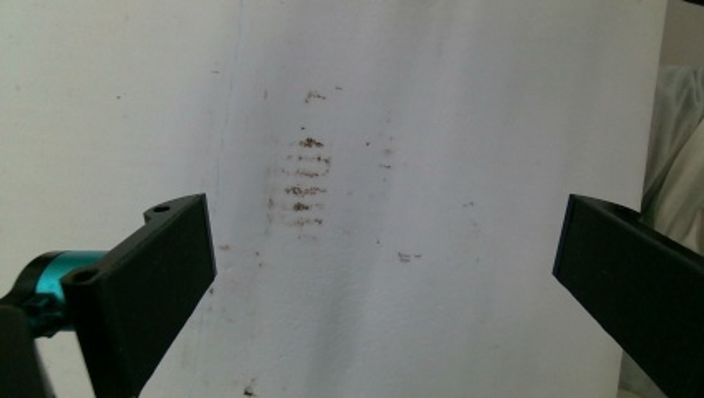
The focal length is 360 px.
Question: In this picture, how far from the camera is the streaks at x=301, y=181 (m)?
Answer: approximately 0.254 metres

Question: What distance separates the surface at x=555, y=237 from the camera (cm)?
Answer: approximately 25.4 centimetres

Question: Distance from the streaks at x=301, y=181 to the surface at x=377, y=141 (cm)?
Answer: approximately 6.1 centimetres

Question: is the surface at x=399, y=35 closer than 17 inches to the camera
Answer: yes

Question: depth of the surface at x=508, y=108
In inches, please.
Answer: approximately 10.0 inches

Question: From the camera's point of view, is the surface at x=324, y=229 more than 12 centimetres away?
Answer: yes

